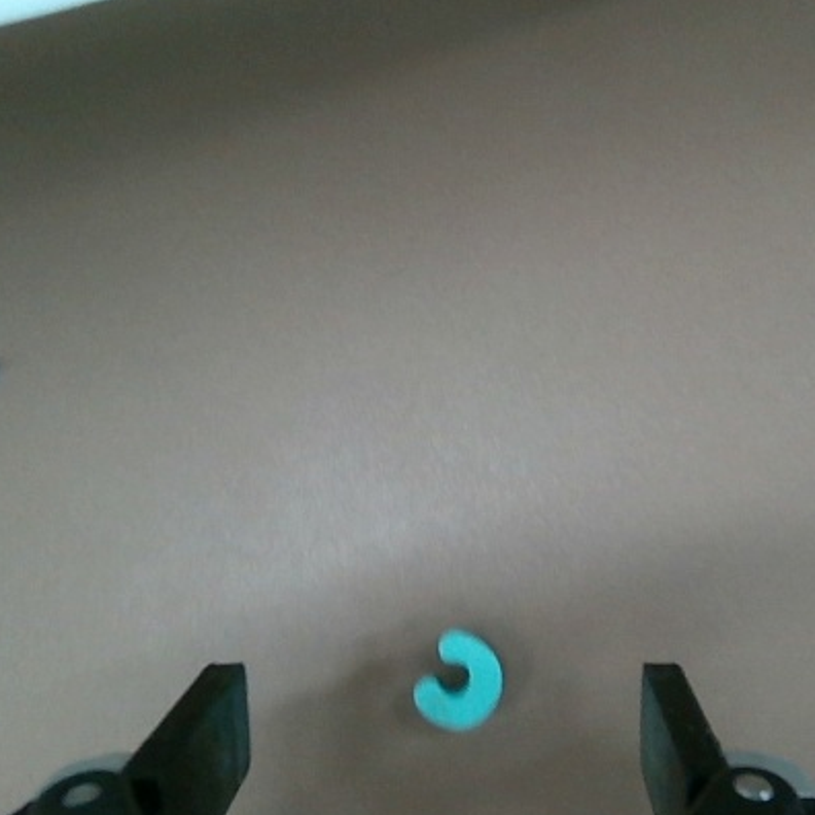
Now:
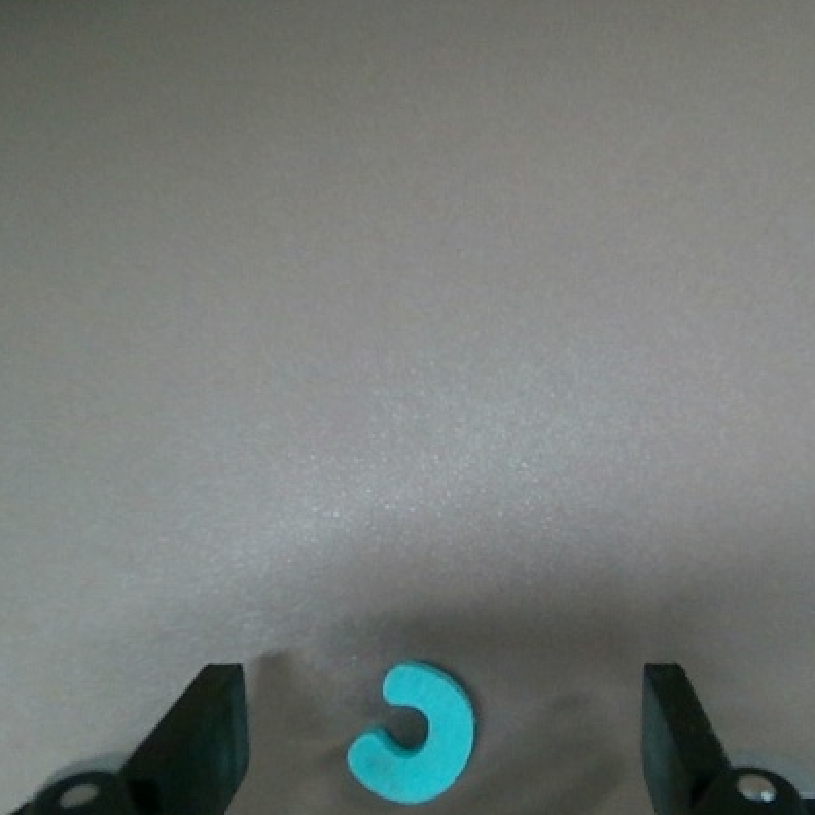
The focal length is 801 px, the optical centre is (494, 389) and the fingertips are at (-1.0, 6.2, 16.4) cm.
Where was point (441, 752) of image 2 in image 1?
[479, 694]
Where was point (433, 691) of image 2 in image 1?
[472, 649]
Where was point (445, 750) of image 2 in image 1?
[482, 693]
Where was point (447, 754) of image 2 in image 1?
[483, 696]
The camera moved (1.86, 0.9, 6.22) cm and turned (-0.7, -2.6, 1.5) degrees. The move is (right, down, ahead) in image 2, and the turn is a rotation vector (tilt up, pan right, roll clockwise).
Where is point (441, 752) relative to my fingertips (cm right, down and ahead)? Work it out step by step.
Match in image 1: (479, 694)
Lens distortion: small
Corrected for the turn = (479, 694) rotated by (0.7, 2.6, -1.5) degrees = (523, 683)
Parallax in x = 523 − 441 = 82 px
Pixels from centre = 523 − 494 = 29 px
Depth = (focal length × move right − pixels from centre × move ahead) ÷ parallax = (801 × 1.86 − 29 × 6.22) ÷ 82 = (1489.86 − 180.38) ÷ 82 = 1309.48 ÷ 82 = 16.0 cm
Right of the camera = (x − centre x) × depth ÷ focal length = (441 − 494) × 16.0 ÷ 801 = -1.1 cm
Down from the camera = (y − centre y) × depth ÷ focal length = (752 − 389) × 16.0 ÷ 801 = 7.3 cm
From the fingertips = (right, down, depth) − fingertips = (-1.1, 7.3, 16.0) − (-1.0, 6.2, 16.4) = (-0.1, 1.1, -0.4) cm
Between the fingers? maybe
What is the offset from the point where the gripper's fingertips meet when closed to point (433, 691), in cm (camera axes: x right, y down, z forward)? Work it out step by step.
Match in image 1: (472, 649)
Lens distortion: small
Corrected for the turn = (472, 649) rotated by (0.7, 2.6, -1.5) degrees = (515, 638)
Parallax in x = 515 − 433 = 82 px
Pixels from centre = 515 − 494 = 21 px
Depth = (focal length × move right − pixels from centre × move ahead) ÷ parallax = (801 × 1.86 − 21 × 6.22) ÷ 82 = (1489.86 − 130.62) ÷ 82 = 1359.24 ÷ 82 = 16.6 cm
Right of the camera = (x − centre x) × depth ÷ focal length = (433 − 494) × 16.6 ÷ 801 = -1.3 cm
Down from the camera = (y − centre y) × depth ÷ focal length = (691 − 389) × 16.6 ÷ 801 = 6.3 cm
From the fingertips = (right, down, depth) − fingertips = (-1.3, 6.3, 16.6) − (-1.0, 6.2, 16.4) = (-0.3, 0.1, 0.2) cm
Between the fingers? yes
